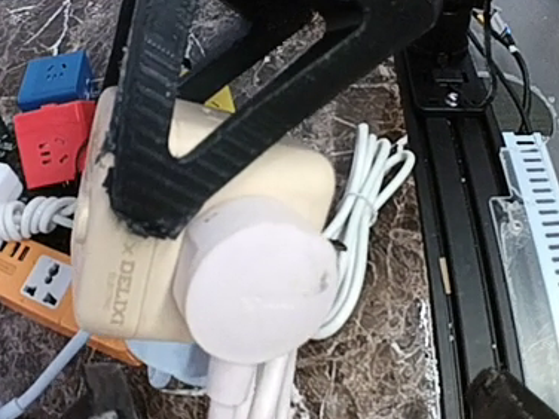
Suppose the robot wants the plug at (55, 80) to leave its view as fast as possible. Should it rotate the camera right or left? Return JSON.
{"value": "right"}
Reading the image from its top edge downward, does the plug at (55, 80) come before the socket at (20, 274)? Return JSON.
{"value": "yes"}
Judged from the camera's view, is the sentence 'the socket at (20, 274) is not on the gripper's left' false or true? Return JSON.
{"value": "false"}
